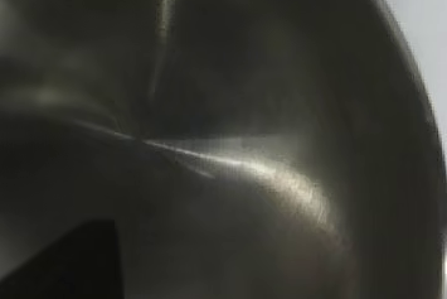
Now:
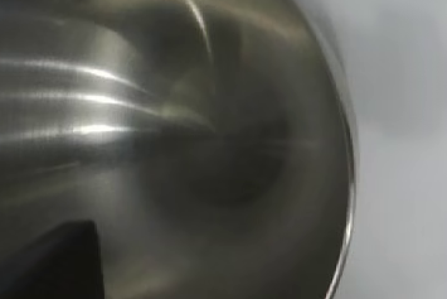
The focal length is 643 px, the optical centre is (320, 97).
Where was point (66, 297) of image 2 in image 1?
on the gripper
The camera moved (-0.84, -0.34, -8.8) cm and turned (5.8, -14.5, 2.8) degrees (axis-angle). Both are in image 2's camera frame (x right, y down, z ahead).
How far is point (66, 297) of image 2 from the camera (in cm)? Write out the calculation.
Same point in image 1: it moves with the camera, so can't triangulate
Depth: about 10.6 cm
